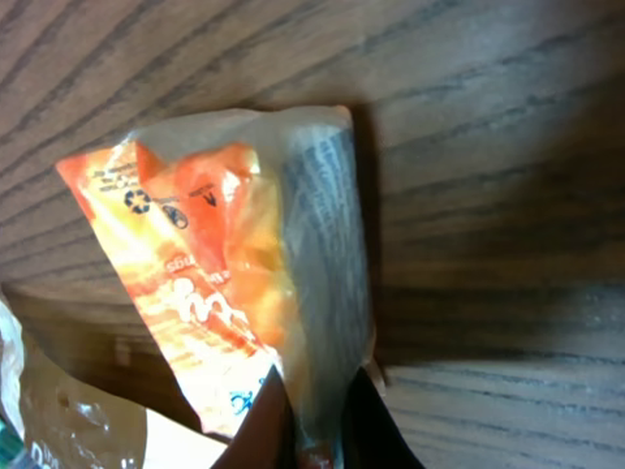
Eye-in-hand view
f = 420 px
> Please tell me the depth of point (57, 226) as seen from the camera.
The estimated depth of point (57, 226) from the camera is 138 mm.
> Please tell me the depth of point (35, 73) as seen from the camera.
The estimated depth of point (35, 73) from the camera is 108 mm.
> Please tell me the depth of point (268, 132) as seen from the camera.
The estimated depth of point (268, 132) from the camera is 67 mm.
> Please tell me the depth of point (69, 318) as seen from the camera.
The estimated depth of point (69, 318) from the camera is 168 mm.
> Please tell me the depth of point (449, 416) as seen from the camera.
The estimated depth of point (449, 416) from the camera is 96 mm.
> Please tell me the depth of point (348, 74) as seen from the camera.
The estimated depth of point (348, 74) from the camera is 70 mm.
